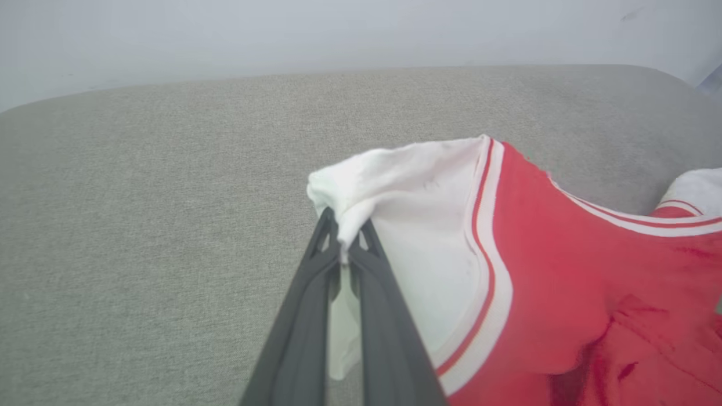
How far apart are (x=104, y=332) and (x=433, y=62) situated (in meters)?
0.632

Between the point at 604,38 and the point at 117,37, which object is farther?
the point at 604,38

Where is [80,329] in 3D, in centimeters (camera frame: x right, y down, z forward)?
(-18.3, 8.3, 17.7)

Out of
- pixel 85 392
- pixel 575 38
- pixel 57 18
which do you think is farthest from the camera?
pixel 575 38

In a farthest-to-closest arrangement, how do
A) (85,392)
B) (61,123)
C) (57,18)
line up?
(57,18) > (61,123) > (85,392)

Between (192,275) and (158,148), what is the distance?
0.484 ft

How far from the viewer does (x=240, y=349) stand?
7.00 inches

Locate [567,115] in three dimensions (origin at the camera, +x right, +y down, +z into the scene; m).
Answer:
(0.253, -0.108, 0.340)

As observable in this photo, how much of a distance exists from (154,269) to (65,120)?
0.248 metres

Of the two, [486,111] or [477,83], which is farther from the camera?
[477,83]

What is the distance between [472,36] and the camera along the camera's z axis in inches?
21.54

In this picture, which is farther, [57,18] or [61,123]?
[57,18]

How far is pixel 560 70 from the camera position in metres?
0.423

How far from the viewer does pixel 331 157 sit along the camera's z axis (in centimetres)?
26.9

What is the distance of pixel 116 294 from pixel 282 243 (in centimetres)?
11.6

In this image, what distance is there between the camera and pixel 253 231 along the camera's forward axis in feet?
0.727

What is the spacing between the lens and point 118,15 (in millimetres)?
400

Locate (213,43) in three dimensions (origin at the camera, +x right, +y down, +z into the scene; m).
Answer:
(-0.250, -0.271, 0.463)

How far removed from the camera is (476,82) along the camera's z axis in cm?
37.9

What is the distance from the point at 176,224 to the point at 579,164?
0.382 metres

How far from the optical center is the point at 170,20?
0.422 meters

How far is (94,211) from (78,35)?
0.397 meters

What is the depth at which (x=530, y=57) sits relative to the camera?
2.013 feet
